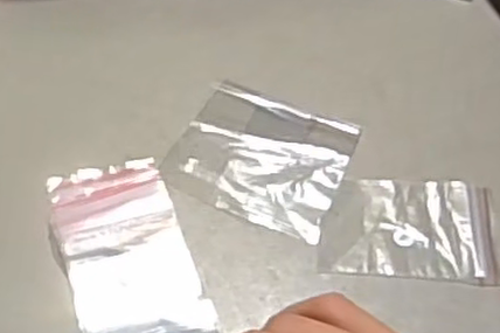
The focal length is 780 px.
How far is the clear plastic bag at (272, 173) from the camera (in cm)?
42.7
